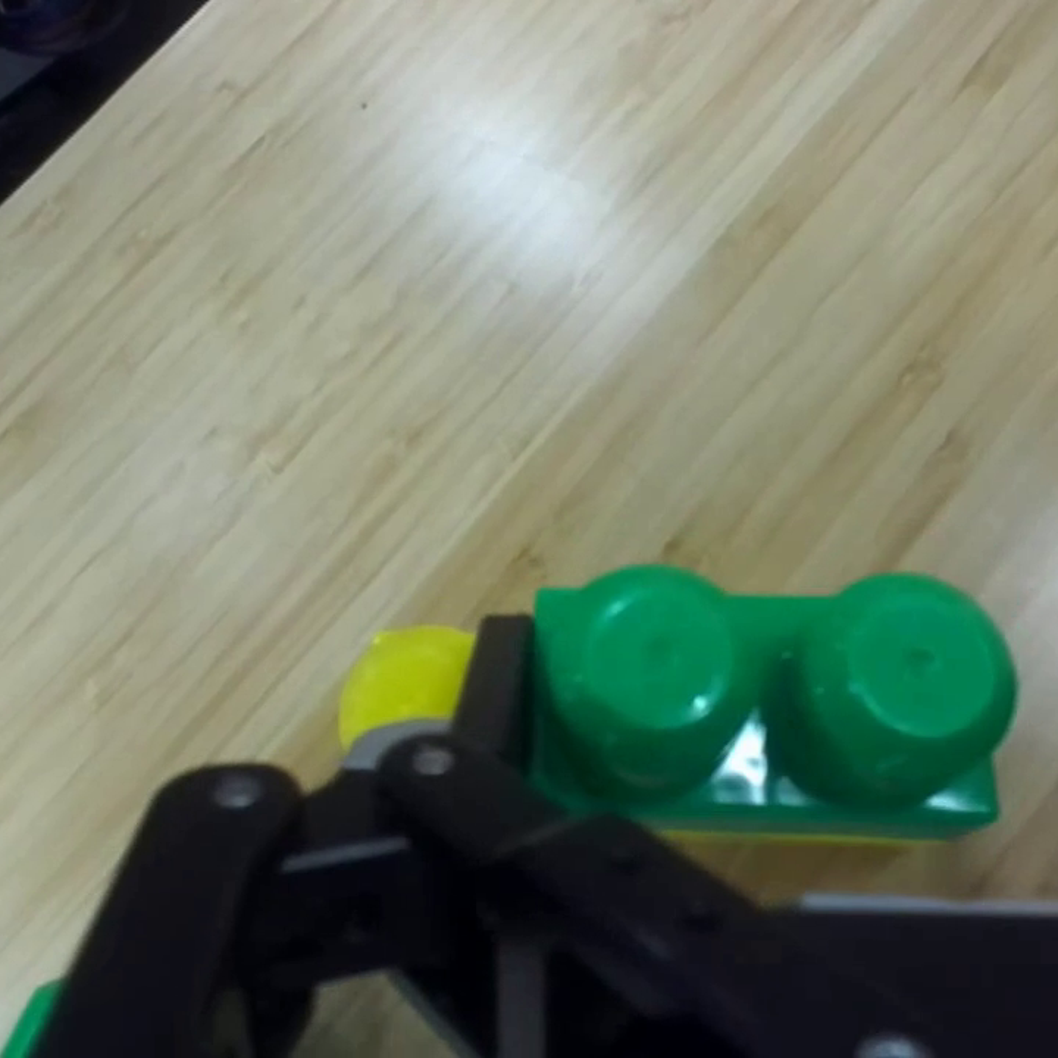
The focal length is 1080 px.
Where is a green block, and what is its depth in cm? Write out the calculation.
Position in the image: (748, 714)
Opposite edges: (769, 834), (777, 596)
Apparent span = sqrt((777 - 769)^2 + (834 - 596)^2) = 238 px
True span ≈ 3.6 cm
Distance = focal length * true span / apparent span = 1080 * 3.6 / 238 = 16.3 cm
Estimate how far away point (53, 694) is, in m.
0.227
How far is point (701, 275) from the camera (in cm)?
24.2
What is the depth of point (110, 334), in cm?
25.3
